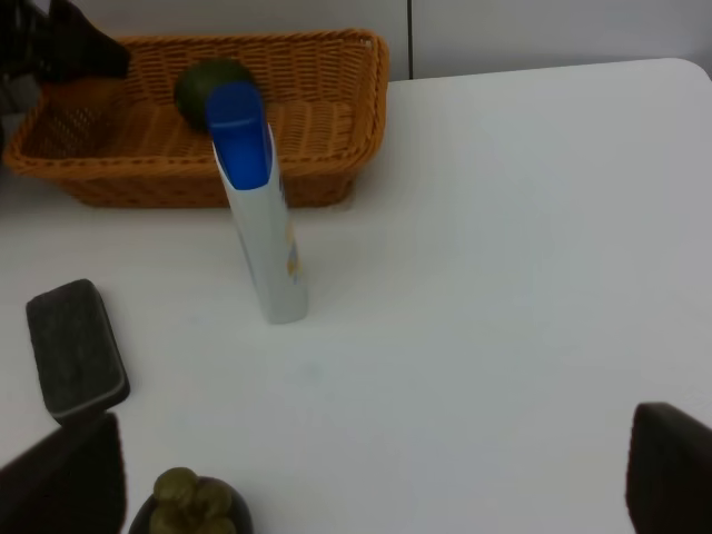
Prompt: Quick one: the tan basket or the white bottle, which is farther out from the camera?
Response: The tan basket.

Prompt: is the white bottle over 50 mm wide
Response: No.

